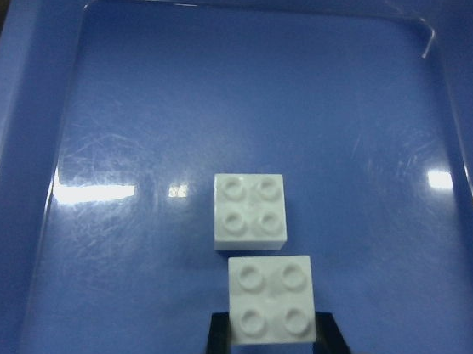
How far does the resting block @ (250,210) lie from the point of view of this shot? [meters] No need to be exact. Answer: 0.18 metres
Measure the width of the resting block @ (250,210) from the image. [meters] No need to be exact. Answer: 0.03 metres
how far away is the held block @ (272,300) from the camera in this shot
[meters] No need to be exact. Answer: 0.15 metres
